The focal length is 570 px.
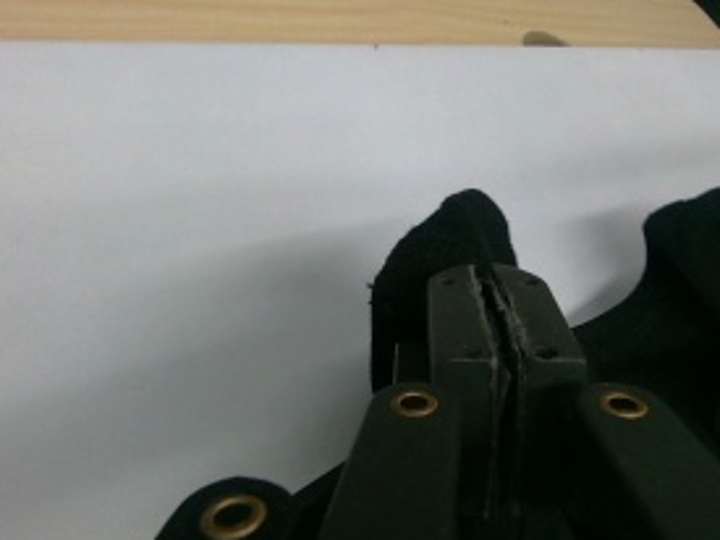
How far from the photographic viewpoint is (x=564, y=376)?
0.076 metres

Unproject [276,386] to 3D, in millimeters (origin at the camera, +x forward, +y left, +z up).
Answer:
(160, 22, -32)

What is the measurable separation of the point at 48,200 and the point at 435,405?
0.460 feet

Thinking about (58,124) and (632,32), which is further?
(632,32)

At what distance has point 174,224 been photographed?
0.176m

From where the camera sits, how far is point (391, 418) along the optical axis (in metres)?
0.068

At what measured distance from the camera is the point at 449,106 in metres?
0.248

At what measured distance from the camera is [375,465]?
0.198 feet

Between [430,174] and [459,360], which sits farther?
[430,174]

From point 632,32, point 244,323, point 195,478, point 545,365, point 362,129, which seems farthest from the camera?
point 632,32

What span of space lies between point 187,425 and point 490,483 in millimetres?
91

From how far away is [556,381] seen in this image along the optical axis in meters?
0.076

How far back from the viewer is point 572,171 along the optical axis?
0.254 metres

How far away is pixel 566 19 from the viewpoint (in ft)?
1.238

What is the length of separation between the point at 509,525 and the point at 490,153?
0.186 metres

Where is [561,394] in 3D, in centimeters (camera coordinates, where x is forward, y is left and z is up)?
(7.6, -2.8, -1.7)

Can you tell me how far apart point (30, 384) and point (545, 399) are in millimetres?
122

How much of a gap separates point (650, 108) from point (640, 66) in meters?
0.040

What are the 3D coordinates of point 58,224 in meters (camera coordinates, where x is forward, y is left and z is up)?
(0.165, 0.081, 0.012)

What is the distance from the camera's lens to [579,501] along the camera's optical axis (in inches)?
2.66

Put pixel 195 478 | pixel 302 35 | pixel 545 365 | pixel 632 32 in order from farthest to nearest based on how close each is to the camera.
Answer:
pixel 632 32, pixel 302 35, pixel 195 478, pixel 545 365

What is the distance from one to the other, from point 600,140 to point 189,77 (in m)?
0.193
